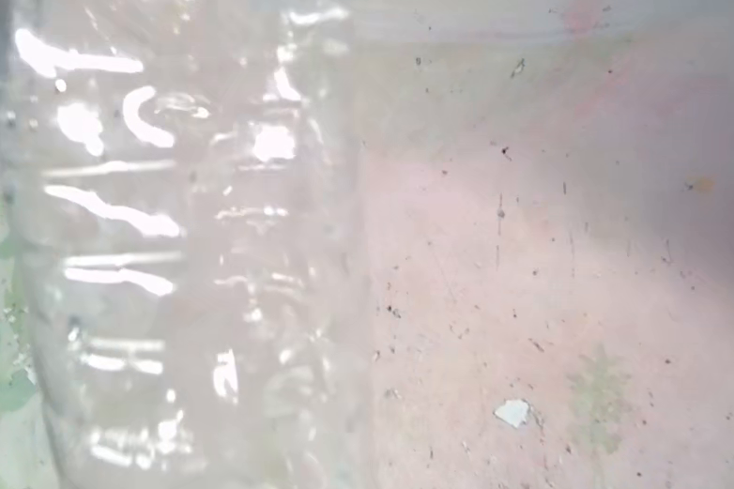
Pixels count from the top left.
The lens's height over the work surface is 27.0 centimeters.
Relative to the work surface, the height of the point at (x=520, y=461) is 0.0 centimeters.
